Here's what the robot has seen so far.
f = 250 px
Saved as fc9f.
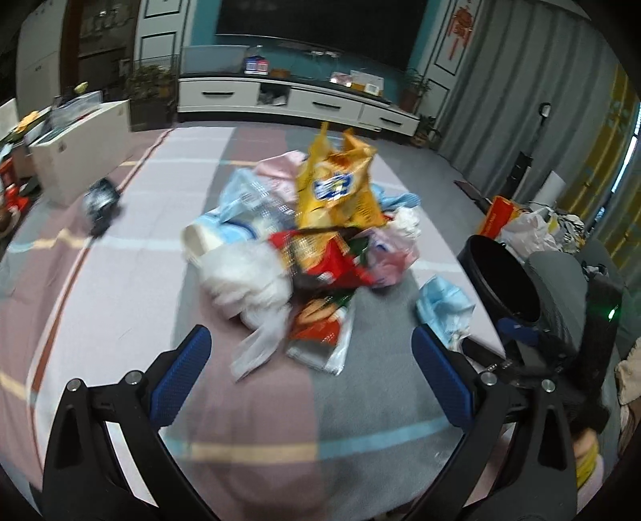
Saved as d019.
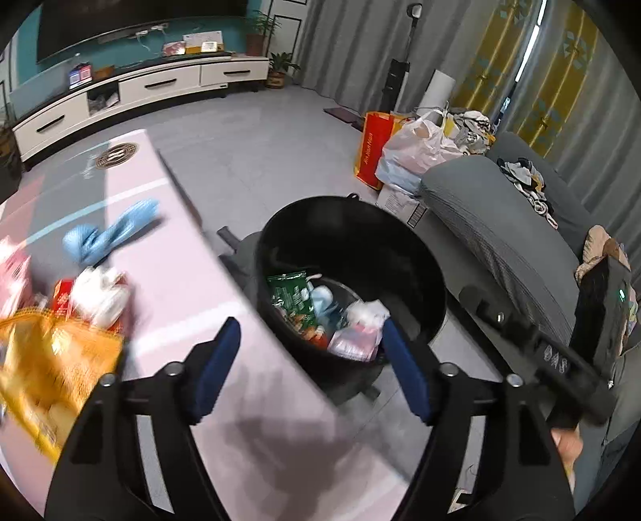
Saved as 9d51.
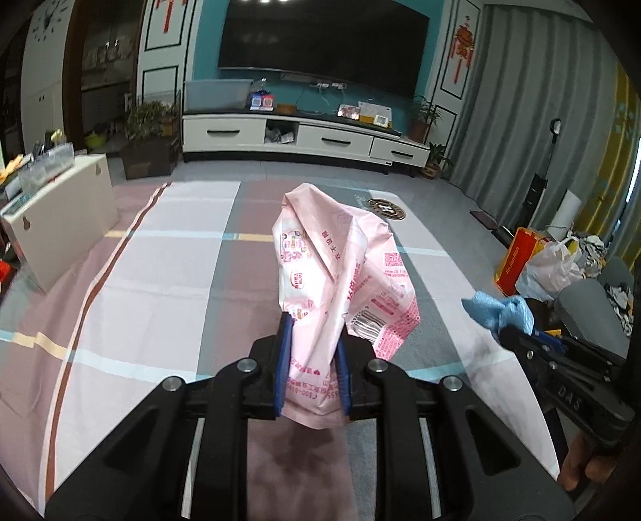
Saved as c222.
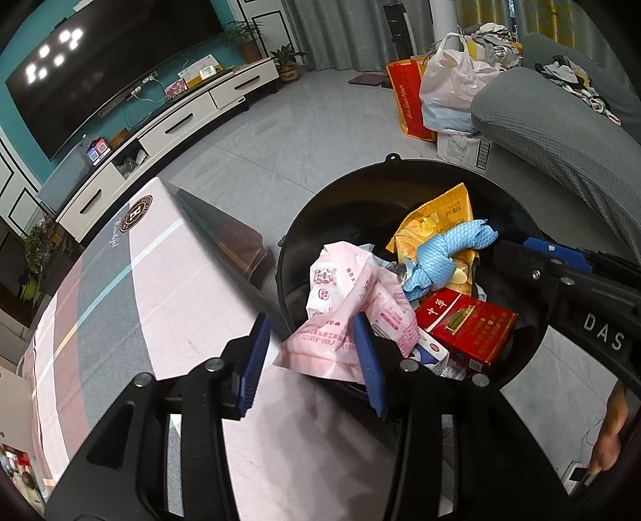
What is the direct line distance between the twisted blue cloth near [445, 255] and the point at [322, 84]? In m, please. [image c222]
2.012 m
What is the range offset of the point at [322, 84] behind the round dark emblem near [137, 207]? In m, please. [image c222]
1.286 m
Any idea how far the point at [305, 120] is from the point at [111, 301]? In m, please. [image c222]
1.351 m
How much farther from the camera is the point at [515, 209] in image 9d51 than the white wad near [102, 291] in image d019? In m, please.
1.454 m
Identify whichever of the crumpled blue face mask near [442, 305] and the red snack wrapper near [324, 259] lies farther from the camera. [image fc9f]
The crumpled blue face mask
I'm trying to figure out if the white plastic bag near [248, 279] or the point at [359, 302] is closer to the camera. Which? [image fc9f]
The white plastic bag near [248, 279]
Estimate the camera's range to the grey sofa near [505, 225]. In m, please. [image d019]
0.501 m
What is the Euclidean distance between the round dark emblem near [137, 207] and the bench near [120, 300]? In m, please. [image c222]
0.196 m
